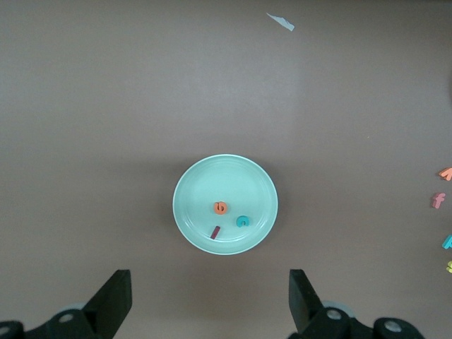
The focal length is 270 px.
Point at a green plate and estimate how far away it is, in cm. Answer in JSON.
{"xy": [229, 179], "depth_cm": 52.6}
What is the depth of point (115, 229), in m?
0.543
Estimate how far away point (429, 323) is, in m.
0.600
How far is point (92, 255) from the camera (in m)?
0.551
